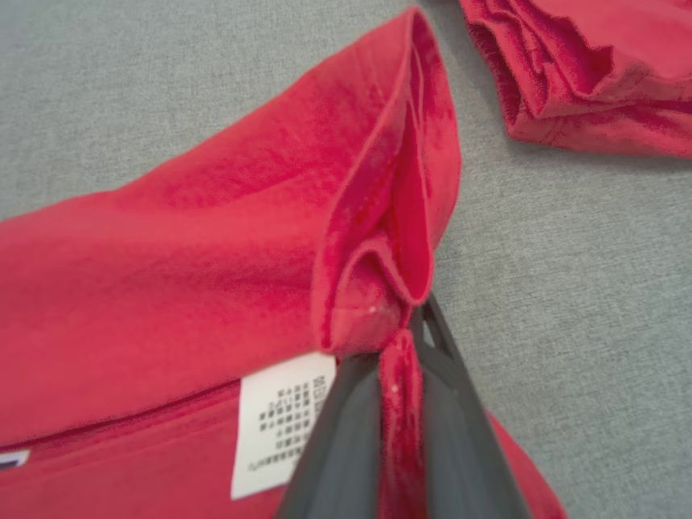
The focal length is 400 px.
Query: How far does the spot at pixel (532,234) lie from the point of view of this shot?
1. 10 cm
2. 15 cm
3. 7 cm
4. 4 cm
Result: 2. 15 cm
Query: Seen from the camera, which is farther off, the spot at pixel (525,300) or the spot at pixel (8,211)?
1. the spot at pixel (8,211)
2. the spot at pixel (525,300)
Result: 1. the spot at pixel (8,211)
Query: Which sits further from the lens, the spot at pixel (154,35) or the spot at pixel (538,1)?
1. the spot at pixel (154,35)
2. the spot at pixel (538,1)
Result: 1. the spot at pixel (154,35)
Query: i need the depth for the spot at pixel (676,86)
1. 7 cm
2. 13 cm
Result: 2. 13 cm
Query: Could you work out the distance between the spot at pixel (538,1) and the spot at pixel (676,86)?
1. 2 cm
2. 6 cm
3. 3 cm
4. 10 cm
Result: 2. 6 cm
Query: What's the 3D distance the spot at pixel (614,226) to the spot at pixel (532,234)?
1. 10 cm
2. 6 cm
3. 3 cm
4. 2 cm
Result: 3. 3 cm
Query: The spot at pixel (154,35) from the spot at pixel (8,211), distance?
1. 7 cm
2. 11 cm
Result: 2. 11 cm
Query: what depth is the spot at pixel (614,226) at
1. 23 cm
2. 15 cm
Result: 2. 15 cm
